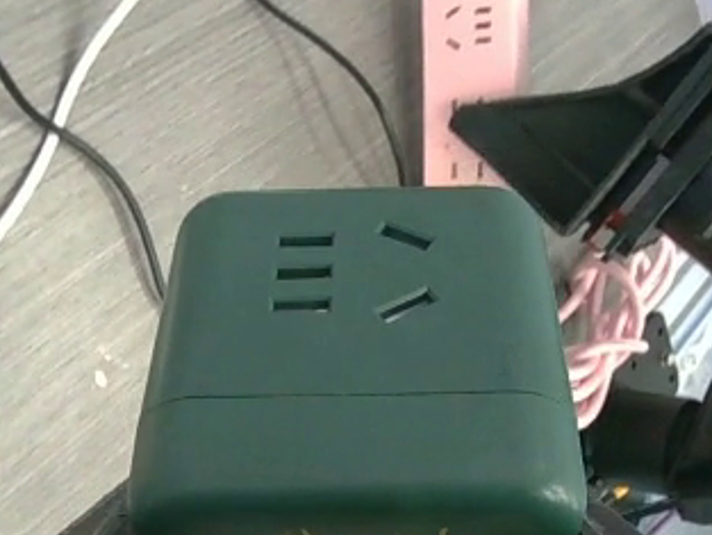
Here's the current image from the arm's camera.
Input: Tell me if the spot at pixel [287, 78] is nearer to the camera than 600 mm.
Options: Yes | No
Output: Yes
Input: depth from camera for the spot at pixel [437, 39]
Options: 427 mm | 814 mm | 224 mm
Output: 427 mm
Input: Of the two, the spot at pixel [497, 445] and the spot at pixel [362, 178], which is closest to the camera?
Options: the spot at pixel [362, 178] | the spot at pixel [497, 445]
Output: the spot at pixel [497, 445]
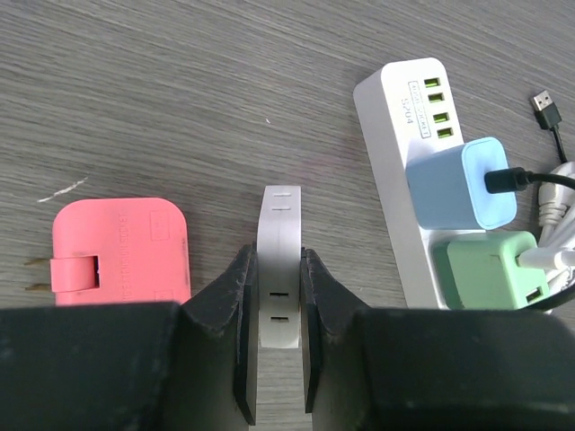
Input: Tell me if the spot at pixel [423, 274] is nearer to the camera than 120 mm.
Options: No | Yes
Output: No
Input: depth from camera for the spot at pixel [358, 158]
Options: 143 mm | 353 mm | 224 mm
Output: 224 mm
Input: Of the two, the spot at pixel [259, 43] and the spot at pixel [489, 197], which is closest to the camera?
Options: the spot at pixel [259, 43] | the spot at pixel [489, 197]
Output: the spot at pixel [489, 197]
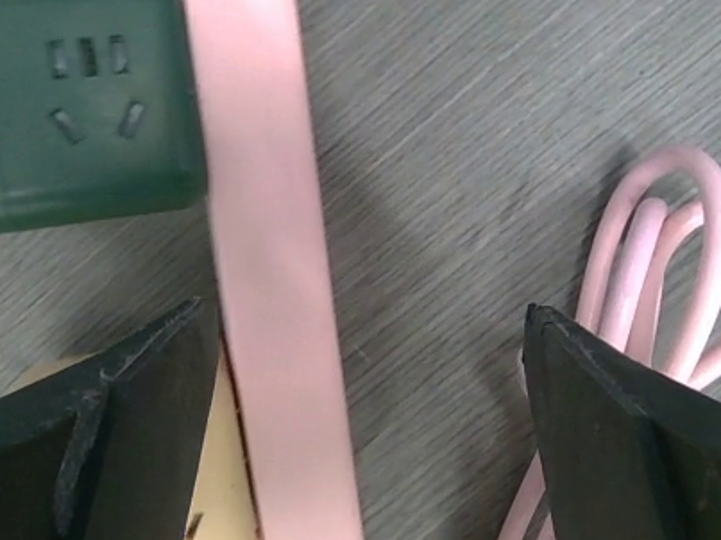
Input: Tell me if the spot at pixel [194, 152] is nearer to the camera than 300 mm.
Options: Yes | No
Output: Yes
Input: depth from camera for the spot at pixel [609, 440]
Options: 203 mm | 94 mm
Output: 94 mm
Input: Of the two, the spot at pixel [500, 315] and the spot at pixel [237, 485], which is closest to the camera?
Options: the spot at pixel [237, 485] | the spot at pixel [500, 315]
Output: the spot at pixel [237, 485]
